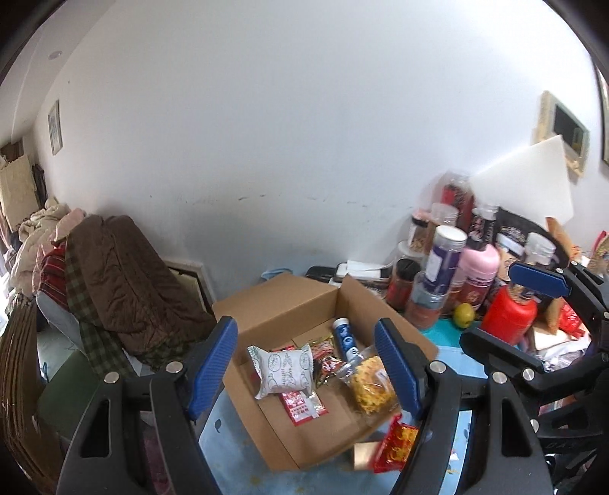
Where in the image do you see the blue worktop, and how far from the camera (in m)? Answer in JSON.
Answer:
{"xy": [228, 438], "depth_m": 0.268}

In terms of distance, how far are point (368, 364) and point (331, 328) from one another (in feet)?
0.464

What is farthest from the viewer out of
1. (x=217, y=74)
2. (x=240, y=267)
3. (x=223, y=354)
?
(x=240, y=267)

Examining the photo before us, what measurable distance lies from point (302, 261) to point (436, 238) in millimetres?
421

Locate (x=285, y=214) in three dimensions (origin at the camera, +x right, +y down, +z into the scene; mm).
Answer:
(-51, -118, 630)

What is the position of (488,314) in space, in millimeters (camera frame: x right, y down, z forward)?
(362, 111, 344)

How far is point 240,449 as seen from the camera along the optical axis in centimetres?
25.3

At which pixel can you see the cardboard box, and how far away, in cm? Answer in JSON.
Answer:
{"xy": [305, 305], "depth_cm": 41.0}

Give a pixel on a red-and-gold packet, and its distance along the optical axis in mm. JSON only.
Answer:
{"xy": [327, 360], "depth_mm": 347}

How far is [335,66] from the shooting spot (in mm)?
382

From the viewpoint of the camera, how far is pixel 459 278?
0.425m

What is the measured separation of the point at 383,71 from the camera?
36.0 centimetres

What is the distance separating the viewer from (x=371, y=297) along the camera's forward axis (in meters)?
0.374

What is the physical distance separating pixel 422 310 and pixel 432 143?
0.362m

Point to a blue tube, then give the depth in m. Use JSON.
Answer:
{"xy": [345, 337], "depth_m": 0.405}

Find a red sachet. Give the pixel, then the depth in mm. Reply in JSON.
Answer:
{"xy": [303, 406], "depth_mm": 319}

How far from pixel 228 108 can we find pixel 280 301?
1.642 ft

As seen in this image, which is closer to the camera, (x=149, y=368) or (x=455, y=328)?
(x=455, y=328)

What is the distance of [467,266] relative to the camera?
0.421m

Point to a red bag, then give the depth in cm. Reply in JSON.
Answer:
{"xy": [396, 444], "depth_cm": 21.3}

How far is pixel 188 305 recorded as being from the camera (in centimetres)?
78.7

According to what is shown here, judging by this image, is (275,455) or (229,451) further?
(229,451)

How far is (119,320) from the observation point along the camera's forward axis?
500 millimetres
